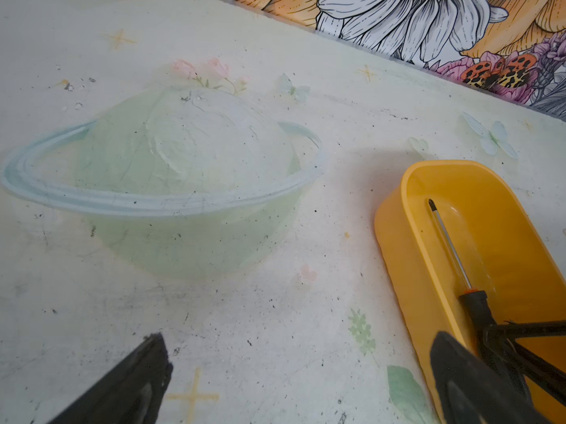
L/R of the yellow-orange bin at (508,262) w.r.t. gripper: Right.
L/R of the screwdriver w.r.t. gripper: Right.
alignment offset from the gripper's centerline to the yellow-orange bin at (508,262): 239 mm right, 112 mm down.
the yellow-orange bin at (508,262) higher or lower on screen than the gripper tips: Higher.
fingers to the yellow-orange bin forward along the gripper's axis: 179 mm.
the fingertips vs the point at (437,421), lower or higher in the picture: Higher.
